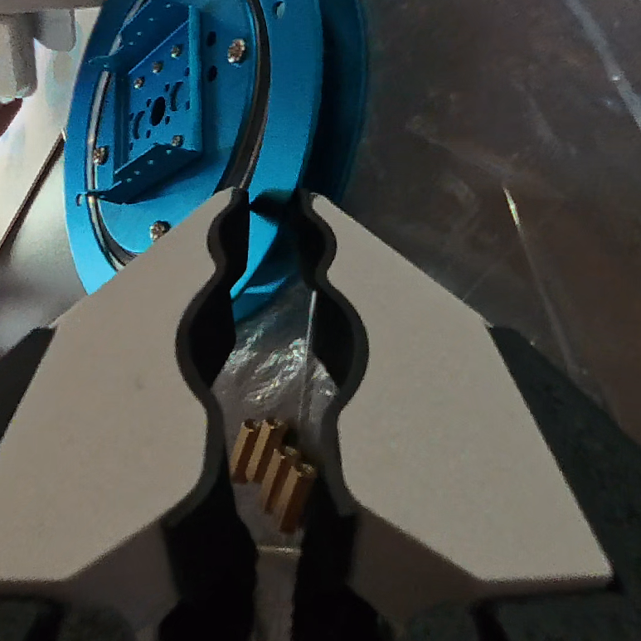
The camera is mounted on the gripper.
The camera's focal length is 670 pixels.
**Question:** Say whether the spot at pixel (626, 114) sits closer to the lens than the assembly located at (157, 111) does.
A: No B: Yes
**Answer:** B

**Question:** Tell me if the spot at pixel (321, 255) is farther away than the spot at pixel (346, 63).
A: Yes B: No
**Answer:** B

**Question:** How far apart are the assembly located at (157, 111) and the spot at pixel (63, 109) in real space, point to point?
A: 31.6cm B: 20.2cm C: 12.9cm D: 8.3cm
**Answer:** C

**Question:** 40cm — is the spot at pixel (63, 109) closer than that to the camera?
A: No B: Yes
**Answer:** B

